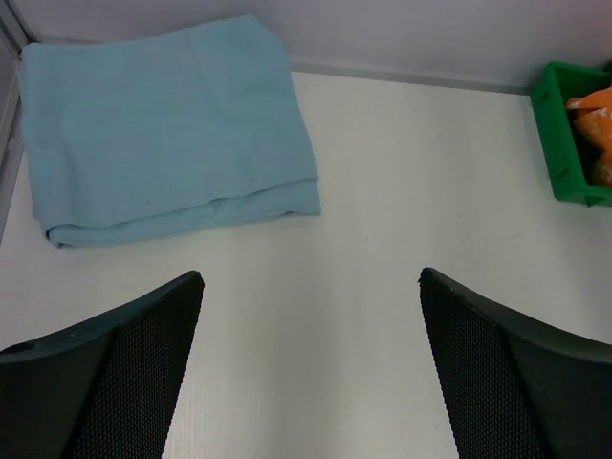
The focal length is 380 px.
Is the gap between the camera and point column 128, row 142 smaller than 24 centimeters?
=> no
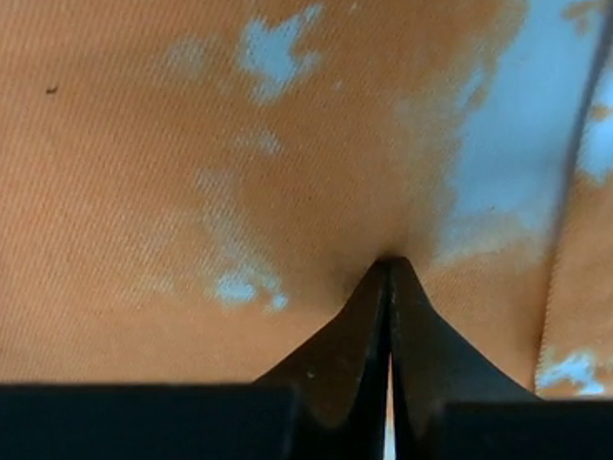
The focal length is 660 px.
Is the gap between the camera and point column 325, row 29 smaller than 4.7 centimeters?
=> no
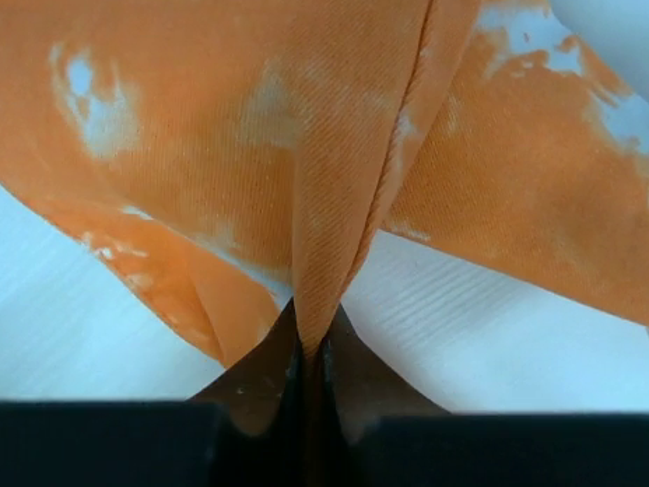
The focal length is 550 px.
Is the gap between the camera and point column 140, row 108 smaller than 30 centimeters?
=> yes
